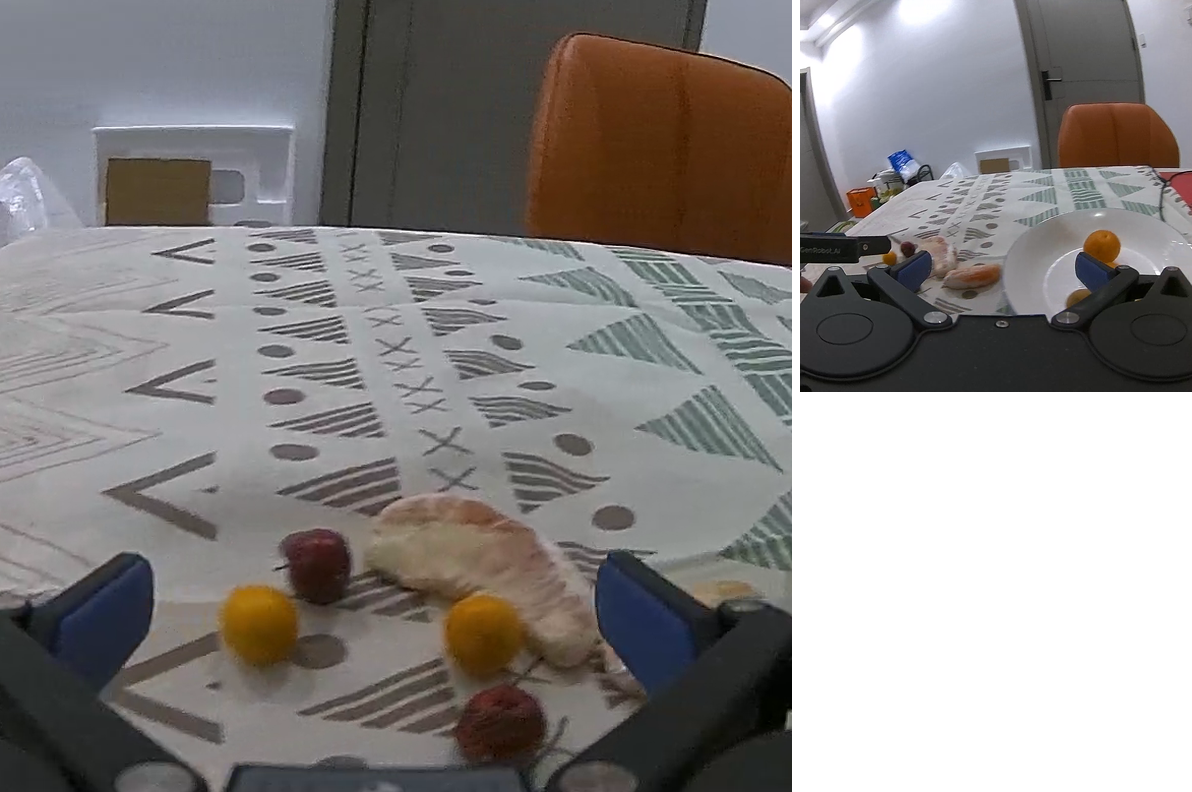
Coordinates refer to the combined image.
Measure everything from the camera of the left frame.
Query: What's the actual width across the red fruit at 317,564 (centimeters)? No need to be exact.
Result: about 2 cm
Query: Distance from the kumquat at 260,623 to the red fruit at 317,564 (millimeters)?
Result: about 31 mm
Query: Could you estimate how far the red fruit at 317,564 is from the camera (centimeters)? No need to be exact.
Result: about 24 cm
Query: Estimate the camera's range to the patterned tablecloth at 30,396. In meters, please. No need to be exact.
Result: about 0.33 m
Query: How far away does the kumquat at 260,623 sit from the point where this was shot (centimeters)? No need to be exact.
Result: about 22 cm
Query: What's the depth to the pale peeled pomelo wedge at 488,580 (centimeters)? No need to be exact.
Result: about 25 cm
